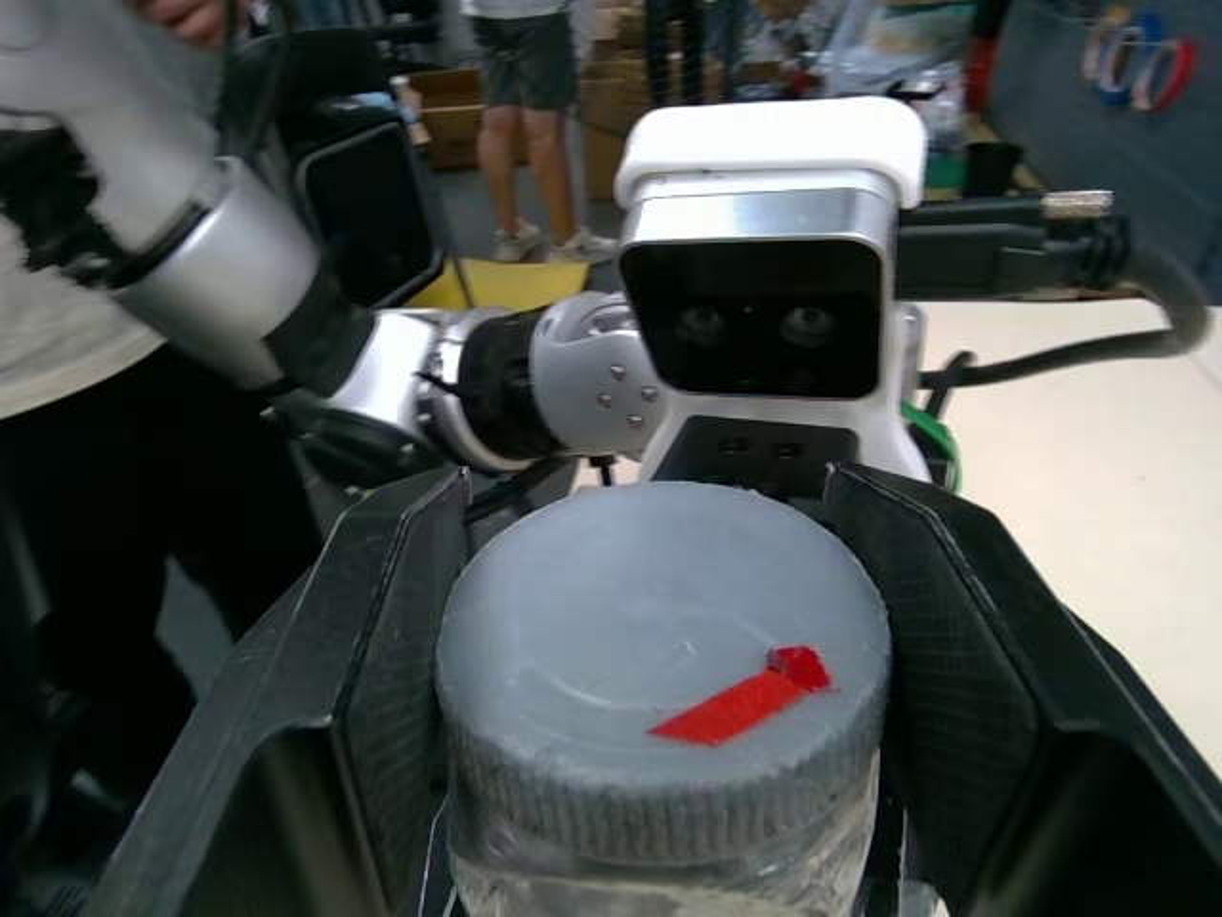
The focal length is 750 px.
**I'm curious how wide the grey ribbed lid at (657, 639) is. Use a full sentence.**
A gripper closing on the grey ribbed lid at (657, 639) needs an opening of about 42 mm.

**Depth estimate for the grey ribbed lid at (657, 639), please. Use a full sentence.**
From where the picture was taken, the grey ribbed lid at (657, 639) is about 74 mm away.

